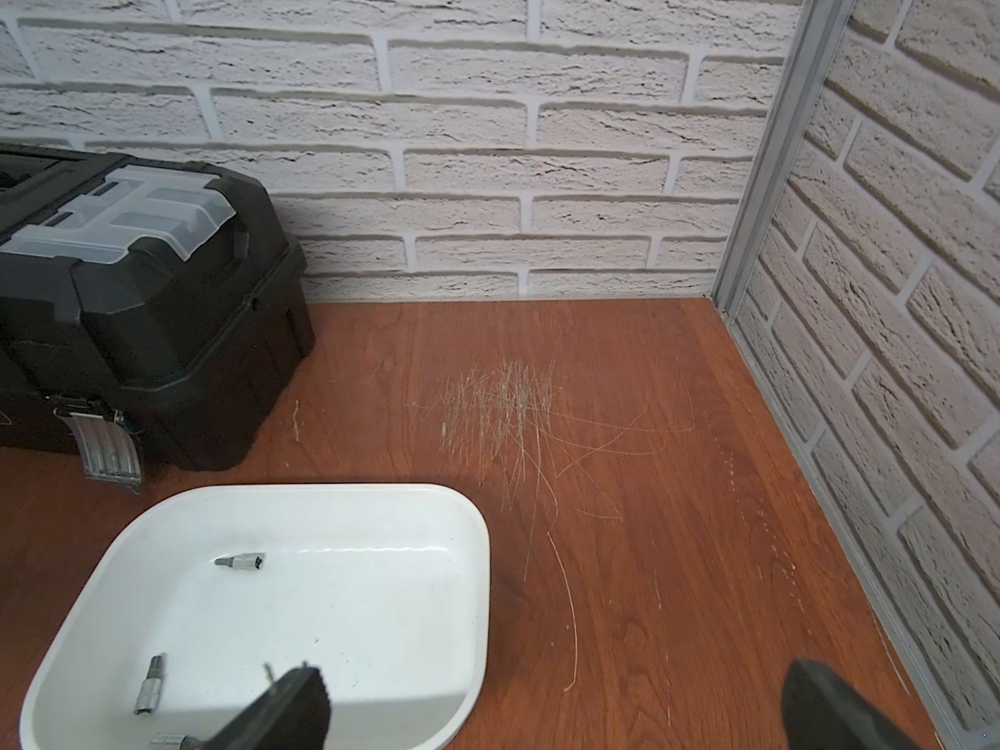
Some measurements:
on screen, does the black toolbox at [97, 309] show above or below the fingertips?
above
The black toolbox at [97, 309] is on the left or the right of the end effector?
left
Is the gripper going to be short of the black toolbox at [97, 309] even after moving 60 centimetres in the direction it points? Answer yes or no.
no
